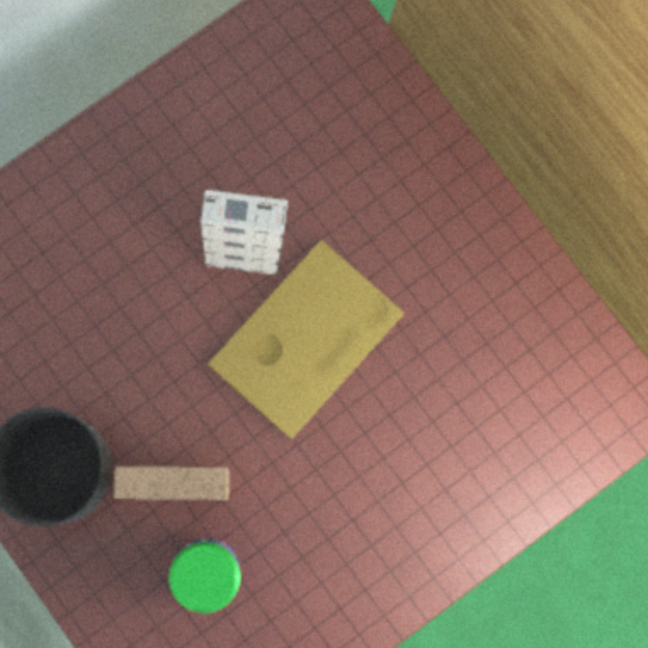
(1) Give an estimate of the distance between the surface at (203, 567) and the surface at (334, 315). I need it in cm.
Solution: 34 centimetres.
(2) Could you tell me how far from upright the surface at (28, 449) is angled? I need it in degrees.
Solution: 90°.
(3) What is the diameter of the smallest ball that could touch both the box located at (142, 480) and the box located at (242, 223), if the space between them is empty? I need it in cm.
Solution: 24 centimetres.
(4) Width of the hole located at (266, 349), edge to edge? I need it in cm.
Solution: 4 centimetres.
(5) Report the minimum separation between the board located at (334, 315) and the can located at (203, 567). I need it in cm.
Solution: 14 centimetres.
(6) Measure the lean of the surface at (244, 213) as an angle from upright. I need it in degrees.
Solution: 90°.
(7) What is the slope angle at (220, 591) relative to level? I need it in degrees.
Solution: 1°.
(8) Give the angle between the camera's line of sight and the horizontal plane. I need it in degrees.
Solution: 79°.
